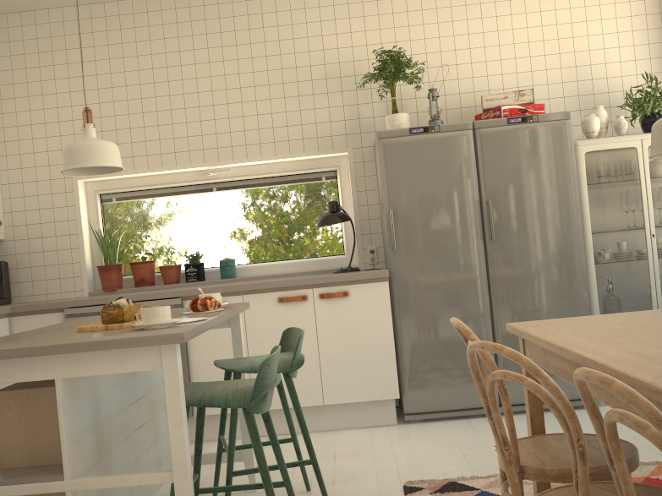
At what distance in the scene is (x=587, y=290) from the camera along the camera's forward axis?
4.44m

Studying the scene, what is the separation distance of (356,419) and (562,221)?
1.69 m

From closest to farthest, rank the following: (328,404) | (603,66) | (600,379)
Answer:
1. (600,379)
2. (328,404)
3. (603,66)

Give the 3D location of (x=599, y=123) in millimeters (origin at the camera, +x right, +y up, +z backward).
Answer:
(1603, 741, -4527)

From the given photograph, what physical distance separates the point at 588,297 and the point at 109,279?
3044 mm

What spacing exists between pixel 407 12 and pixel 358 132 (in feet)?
2.81

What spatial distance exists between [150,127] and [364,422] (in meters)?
2.40

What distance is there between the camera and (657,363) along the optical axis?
1.52m

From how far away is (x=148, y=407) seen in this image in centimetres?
304

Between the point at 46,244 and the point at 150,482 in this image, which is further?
the point at 46,244

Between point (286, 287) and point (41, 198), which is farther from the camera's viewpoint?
point (41, 198)

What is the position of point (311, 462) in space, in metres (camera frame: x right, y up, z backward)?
(-0.08, -0.83, -2.90)

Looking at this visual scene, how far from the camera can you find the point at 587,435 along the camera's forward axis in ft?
7.55

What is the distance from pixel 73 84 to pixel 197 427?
128 inches

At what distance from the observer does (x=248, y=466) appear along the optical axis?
3.40 metres

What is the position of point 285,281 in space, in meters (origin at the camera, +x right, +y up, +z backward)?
(-0.27, -0.20, -4.41)

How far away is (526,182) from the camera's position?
4451mm

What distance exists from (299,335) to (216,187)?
2.34 meters

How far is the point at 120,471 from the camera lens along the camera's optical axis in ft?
8.59

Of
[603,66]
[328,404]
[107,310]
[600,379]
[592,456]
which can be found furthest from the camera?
[603,66]

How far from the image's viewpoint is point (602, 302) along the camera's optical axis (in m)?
4.50

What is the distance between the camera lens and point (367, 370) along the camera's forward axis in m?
4.42

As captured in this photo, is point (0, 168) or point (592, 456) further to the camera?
point (0, 168)
